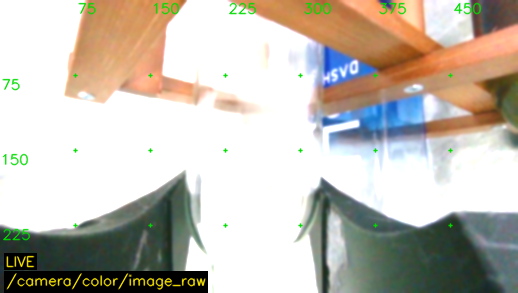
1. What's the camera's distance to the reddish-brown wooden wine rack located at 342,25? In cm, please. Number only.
8.4
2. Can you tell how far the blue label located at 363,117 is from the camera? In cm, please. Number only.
16.4
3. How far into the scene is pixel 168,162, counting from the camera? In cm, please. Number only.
28.6
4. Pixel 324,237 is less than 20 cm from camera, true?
Yes
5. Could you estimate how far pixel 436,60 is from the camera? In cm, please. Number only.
9.8
